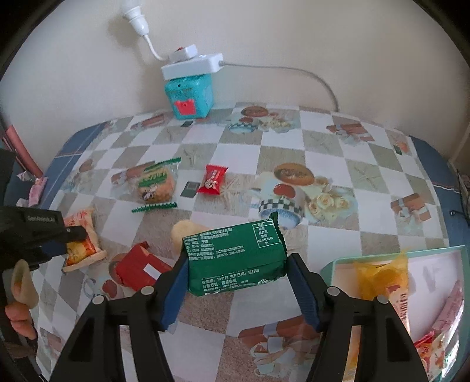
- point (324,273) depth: 6 inches
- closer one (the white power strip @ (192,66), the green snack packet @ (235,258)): The green snack packet
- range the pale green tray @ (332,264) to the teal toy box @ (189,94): 13 inches
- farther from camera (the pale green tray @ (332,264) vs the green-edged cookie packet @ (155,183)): The green-edged cookie packet
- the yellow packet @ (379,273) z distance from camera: 4 inches
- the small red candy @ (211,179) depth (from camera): 8 inches
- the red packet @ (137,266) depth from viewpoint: 6 inches
